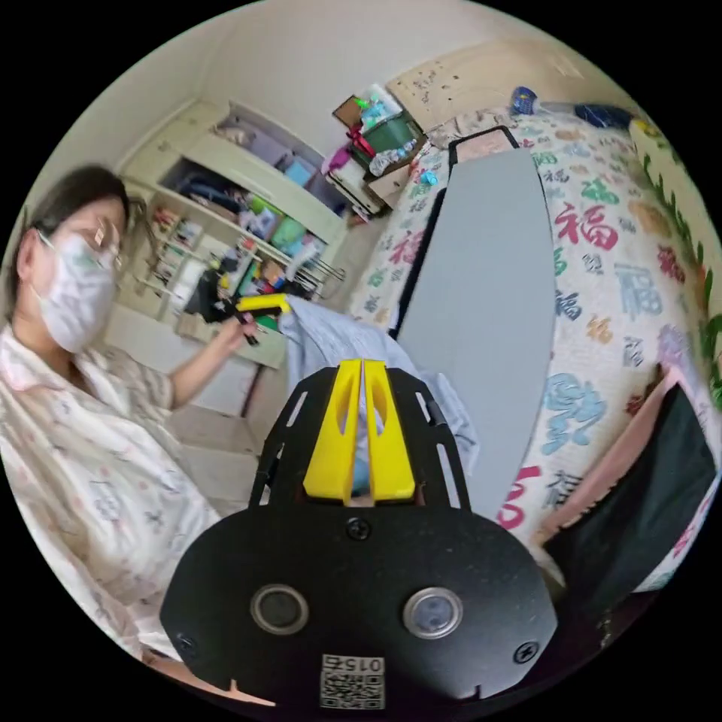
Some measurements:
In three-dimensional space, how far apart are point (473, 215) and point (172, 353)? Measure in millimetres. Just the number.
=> 3180
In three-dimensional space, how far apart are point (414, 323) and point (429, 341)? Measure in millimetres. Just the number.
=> 99
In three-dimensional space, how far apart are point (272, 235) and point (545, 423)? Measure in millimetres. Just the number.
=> 2965
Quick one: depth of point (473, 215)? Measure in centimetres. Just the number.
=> 67.6
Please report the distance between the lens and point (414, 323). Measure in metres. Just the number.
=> 0.694
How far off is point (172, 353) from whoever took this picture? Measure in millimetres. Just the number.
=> 2007
